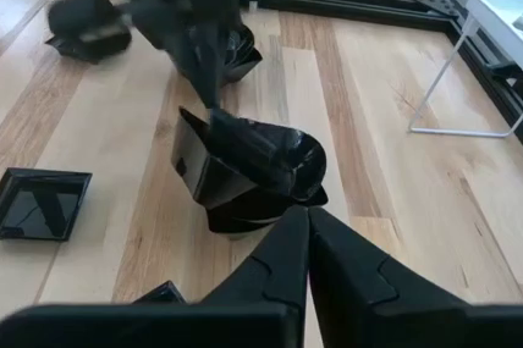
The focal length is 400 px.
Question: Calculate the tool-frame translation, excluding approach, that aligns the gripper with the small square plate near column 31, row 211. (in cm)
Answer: left by 18.4, down by 8.3

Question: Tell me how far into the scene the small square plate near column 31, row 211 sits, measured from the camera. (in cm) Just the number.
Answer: 28.3

